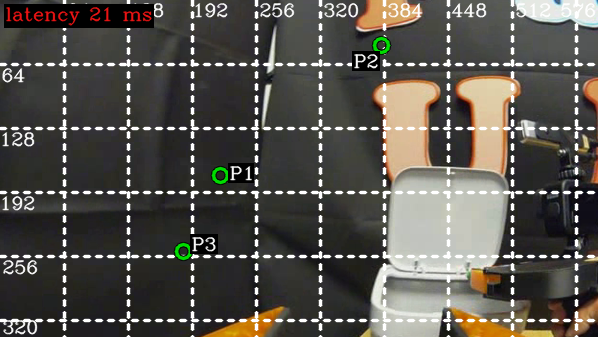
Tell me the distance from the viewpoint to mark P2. 748 mm
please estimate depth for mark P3 661 mm
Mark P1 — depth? 759 mm
